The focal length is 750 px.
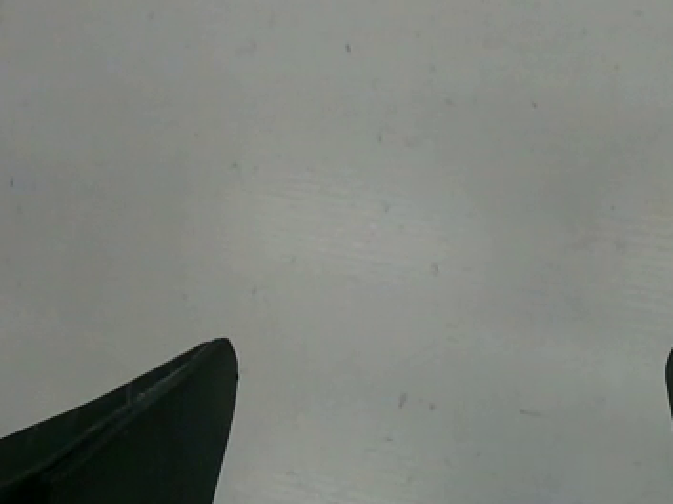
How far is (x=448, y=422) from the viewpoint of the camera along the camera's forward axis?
0.353 m

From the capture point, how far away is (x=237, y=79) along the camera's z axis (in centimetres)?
43.2

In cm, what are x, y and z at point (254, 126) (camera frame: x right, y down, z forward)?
(-4.3, -6.8, 42.3)

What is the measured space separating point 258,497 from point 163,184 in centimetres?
18.1

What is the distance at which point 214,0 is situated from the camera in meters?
0.447

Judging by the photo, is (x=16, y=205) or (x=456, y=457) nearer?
(x=456, y=457)

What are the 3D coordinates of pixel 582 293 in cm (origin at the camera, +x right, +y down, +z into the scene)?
(11.3, 1.9, 33.3)

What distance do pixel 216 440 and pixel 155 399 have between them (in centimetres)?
2.9

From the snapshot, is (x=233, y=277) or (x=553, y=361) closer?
(x=553, y=361)

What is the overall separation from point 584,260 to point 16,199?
1.137 ft

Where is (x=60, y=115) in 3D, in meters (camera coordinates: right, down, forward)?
(-0.165, -0.082, 0.486)

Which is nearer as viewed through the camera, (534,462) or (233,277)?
(534,462)

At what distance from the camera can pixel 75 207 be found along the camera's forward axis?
1.545 ft

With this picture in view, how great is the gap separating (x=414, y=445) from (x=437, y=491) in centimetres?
2.4

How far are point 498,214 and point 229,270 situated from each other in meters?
0.150

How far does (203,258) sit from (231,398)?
0.285 m

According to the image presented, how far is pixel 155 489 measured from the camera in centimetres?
11.4

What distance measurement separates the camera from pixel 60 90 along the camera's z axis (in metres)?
0.488

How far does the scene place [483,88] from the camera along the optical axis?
1.205 feet

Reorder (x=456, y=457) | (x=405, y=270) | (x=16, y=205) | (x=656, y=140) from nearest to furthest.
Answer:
(x=656, y=140) < (x=456, y=457) < (x=405, y=270) < (x=16, y=205)

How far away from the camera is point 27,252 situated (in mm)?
482

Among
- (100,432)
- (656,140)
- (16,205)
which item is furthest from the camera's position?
(16,205)

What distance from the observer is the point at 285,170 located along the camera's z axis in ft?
1.348
